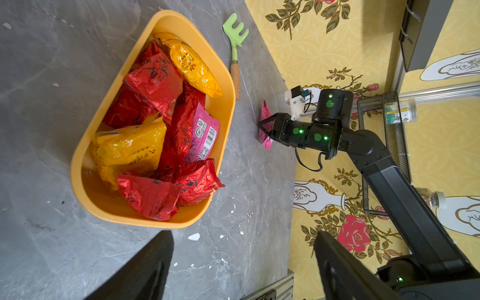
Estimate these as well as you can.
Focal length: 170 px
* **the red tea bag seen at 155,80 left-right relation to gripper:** Left.
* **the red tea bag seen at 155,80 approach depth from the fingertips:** 4.6 in.
